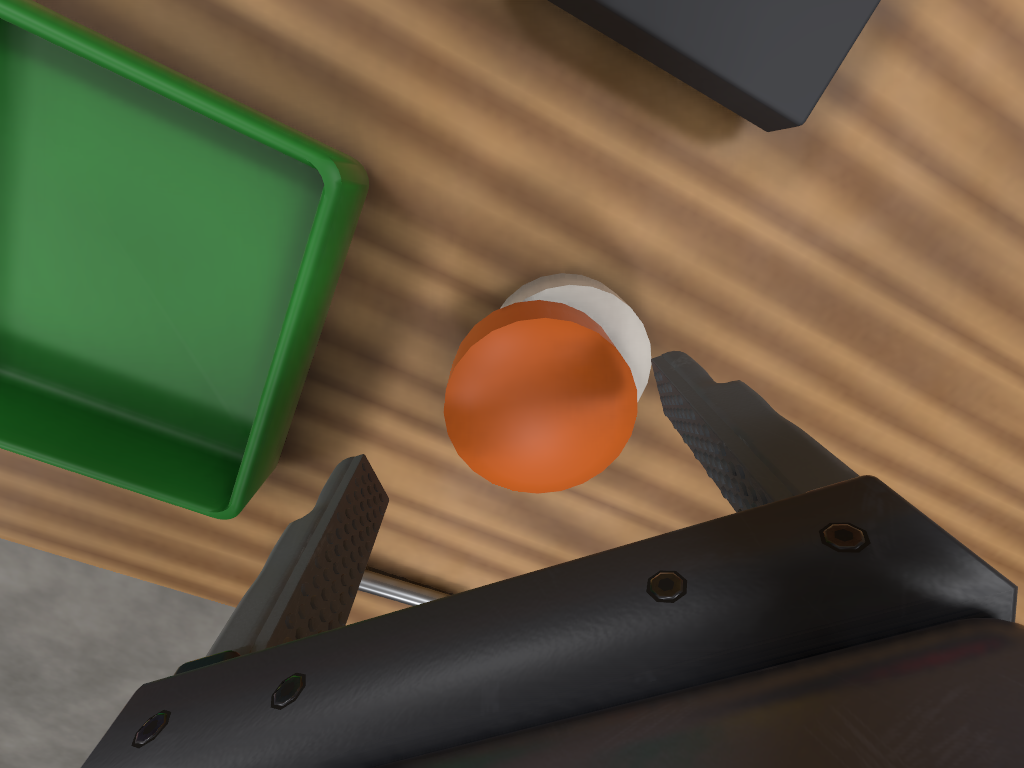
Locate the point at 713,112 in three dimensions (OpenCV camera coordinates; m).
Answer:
(0.085, -0.114, 0.200)

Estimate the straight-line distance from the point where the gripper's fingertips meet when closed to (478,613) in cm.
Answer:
9.4

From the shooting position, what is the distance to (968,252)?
226mm

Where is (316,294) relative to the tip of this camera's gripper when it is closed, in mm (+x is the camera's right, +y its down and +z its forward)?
(-79, -52, 38)

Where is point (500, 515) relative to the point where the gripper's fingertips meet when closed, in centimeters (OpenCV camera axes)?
(-0.7, 6.1, 12.3)

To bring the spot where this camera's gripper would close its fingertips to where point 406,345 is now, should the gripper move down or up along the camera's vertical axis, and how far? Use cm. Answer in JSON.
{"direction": "up", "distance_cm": 3.5}

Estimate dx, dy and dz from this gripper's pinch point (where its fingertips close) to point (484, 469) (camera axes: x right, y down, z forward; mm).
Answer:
(-11, 17, 30)

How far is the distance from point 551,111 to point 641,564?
19.4cm

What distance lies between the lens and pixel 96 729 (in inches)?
59.90

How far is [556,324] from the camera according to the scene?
16.7 cm

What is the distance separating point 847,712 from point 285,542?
0.119m

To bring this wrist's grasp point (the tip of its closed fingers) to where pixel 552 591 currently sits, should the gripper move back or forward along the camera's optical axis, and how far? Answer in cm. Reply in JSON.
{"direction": "back", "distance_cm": 9.3}

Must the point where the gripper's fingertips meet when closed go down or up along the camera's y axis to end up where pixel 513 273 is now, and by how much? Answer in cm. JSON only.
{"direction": "up", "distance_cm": 6.8}

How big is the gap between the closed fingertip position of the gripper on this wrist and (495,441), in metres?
0.023

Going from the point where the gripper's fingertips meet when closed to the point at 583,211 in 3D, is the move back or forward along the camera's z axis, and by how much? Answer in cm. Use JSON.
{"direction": "forward", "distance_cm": 5.9}

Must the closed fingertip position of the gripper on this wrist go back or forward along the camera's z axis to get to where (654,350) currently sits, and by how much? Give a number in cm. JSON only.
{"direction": "forward", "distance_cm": 8.6}

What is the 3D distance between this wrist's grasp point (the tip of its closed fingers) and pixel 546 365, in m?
0.027

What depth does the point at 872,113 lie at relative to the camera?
202mm

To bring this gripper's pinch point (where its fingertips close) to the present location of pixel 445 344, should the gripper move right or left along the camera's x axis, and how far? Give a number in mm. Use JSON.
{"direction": "left", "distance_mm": 33}

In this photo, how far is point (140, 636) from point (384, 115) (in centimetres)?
176.1
